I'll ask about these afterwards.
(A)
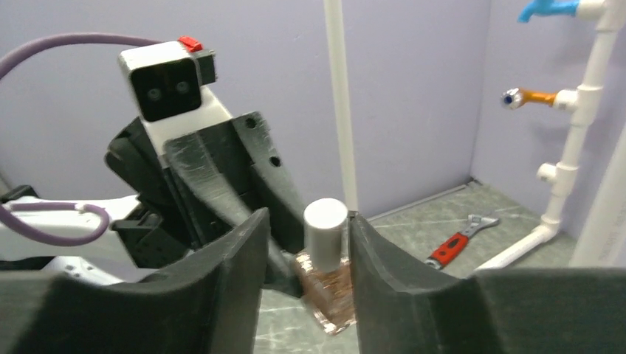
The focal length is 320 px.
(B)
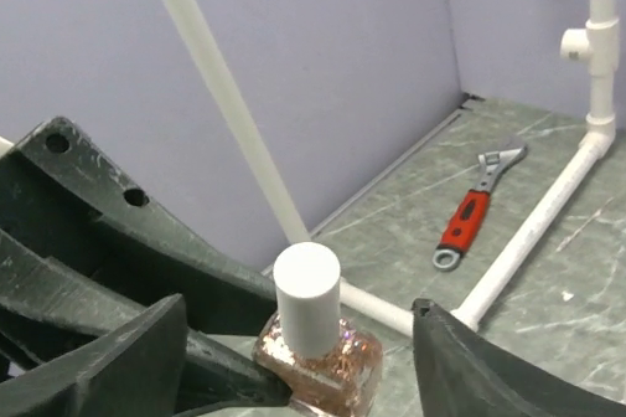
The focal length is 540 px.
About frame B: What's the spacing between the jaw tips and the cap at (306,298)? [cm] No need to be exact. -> 2
